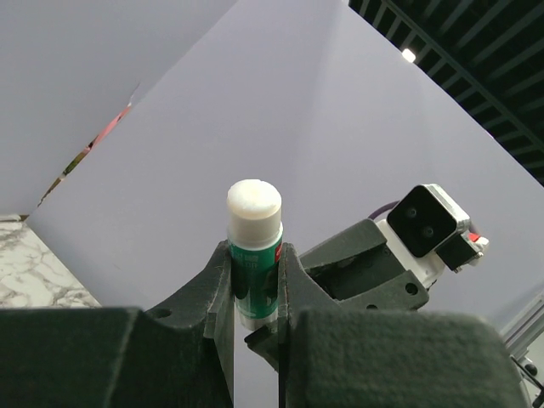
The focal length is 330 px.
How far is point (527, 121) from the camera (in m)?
2.381
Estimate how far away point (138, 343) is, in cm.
3.2
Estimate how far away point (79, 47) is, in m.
0.614
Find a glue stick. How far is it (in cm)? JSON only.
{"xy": [253, 200], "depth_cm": 10.6}
